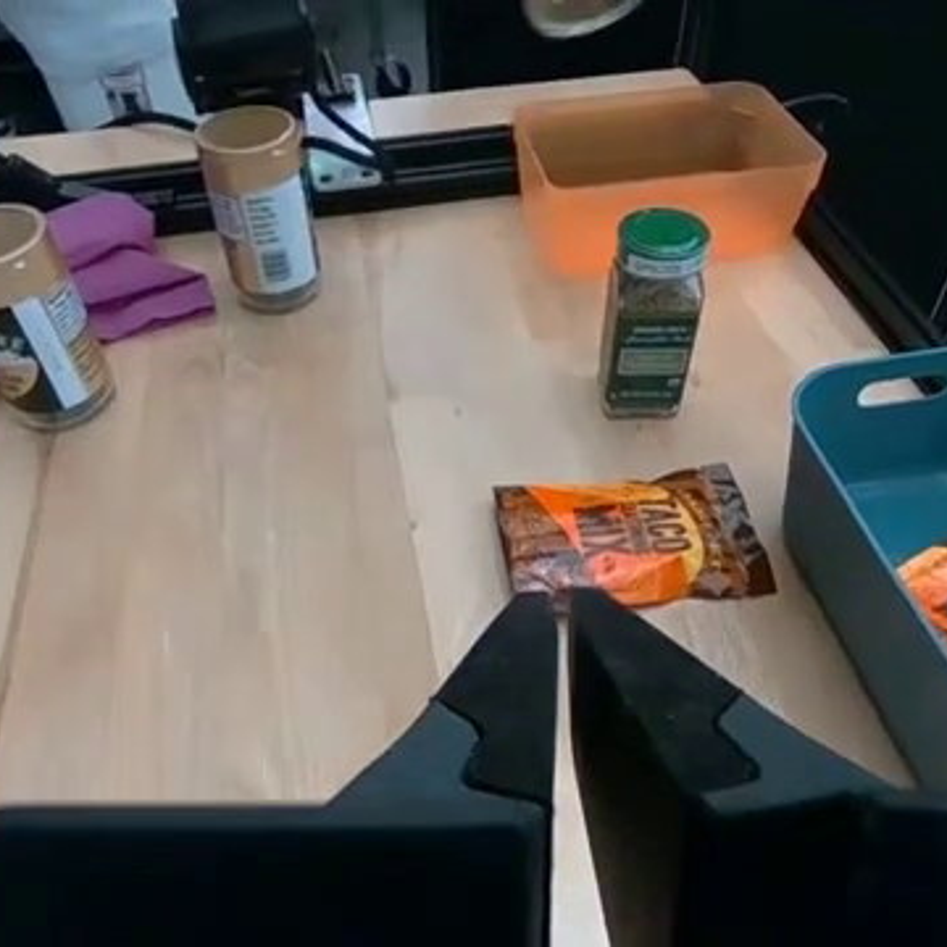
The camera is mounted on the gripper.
If the camera had to face the green-lidded jar squarely, which way would it rotate, right or left?

Right

To move the green-lidded jar away from the middle of the image, do I slide it right or left?

Right

Would the centre of the photo get closer to the orange bin at (698, 148) if the orange bin at (698, 148) were nudged slightly rightward?

No

